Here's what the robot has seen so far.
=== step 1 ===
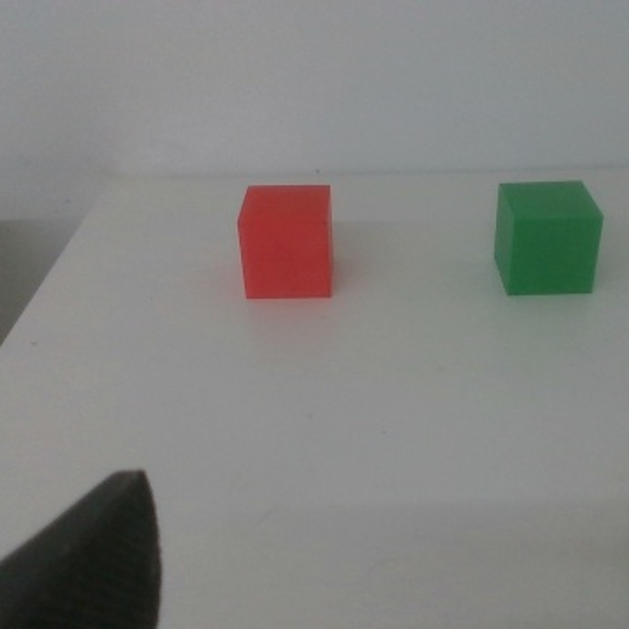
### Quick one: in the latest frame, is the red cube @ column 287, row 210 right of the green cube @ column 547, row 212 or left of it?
left

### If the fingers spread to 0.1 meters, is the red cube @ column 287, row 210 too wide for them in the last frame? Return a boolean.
false

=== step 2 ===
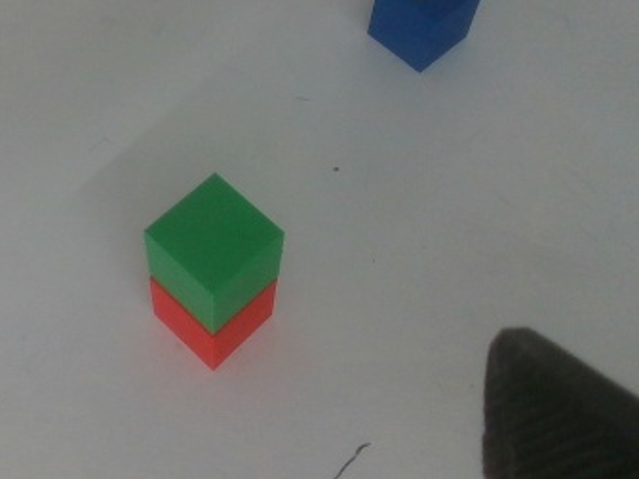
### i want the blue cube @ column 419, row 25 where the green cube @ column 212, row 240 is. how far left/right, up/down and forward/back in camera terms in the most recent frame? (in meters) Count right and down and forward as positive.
-0.140, +0.135, -0.170

